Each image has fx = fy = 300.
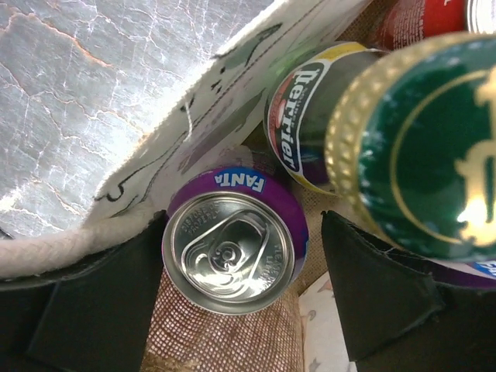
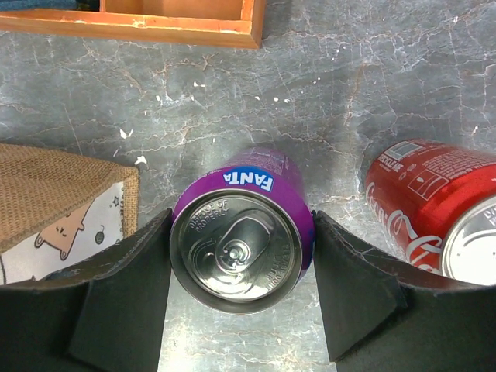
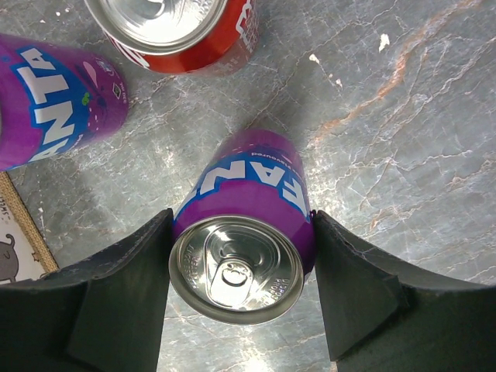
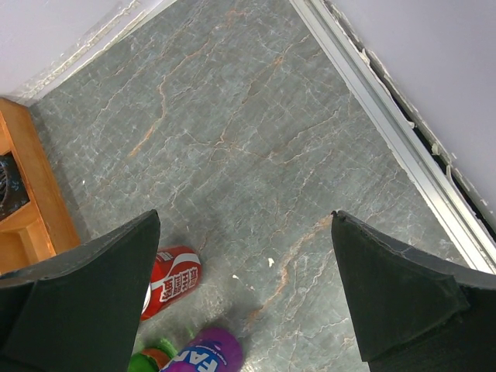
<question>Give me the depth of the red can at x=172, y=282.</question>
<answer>~0.293 meters</answer>
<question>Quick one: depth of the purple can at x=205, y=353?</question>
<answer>~0.291 meters</answer>
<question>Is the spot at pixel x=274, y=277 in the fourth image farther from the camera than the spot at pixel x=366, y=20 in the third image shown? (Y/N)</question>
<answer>Y</answer>
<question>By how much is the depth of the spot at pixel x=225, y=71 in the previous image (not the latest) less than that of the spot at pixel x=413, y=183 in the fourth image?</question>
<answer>0.154 meters</answer>
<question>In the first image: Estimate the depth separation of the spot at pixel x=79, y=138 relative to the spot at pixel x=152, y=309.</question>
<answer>~0.134 meters</answer>
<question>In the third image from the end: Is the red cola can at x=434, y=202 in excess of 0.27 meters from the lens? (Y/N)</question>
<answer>N</answer>
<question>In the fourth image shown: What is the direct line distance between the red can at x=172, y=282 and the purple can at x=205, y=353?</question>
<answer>~0.076 meters</answer>
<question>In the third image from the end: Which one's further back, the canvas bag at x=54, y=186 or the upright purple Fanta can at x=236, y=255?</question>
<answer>the canvas bag</answer>
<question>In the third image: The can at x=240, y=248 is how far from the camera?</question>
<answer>~0.117 meters</answer>
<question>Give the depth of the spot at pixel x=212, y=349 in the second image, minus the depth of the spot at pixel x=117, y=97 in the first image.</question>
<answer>0.056 meters</answer>
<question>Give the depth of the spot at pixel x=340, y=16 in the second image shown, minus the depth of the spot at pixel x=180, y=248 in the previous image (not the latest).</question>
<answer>0.079 meters</answer>
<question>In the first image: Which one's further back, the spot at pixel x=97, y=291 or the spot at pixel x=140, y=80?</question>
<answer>the spot at pixel x=140, y=80</answer>
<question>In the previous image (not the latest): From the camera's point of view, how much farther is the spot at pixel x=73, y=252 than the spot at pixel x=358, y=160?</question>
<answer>~0.045 meters</answer>
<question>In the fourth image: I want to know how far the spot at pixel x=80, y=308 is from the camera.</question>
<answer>~0.080 meters</answer>
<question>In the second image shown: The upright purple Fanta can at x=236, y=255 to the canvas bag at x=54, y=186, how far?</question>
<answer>~0.155 meters</answer>
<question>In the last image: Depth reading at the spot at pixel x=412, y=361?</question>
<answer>~0.081 meters</answer>
